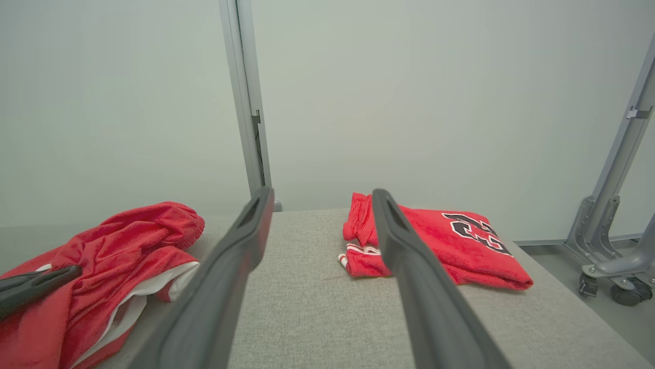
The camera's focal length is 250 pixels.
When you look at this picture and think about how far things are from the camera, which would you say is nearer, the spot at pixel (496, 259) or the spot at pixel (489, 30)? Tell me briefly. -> Closer: the spot at pixel (496, 259)
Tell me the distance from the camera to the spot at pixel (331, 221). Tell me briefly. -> Somewhere near 0.406 m.
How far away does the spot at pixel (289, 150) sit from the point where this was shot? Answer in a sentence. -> I'd say 0.673 m.
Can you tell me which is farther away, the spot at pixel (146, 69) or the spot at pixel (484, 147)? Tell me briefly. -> The spot at pixel (484, 147), by depth.
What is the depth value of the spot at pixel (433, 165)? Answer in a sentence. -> That's 0.700 m.
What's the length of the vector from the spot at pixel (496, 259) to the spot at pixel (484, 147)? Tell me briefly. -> 0.507 m
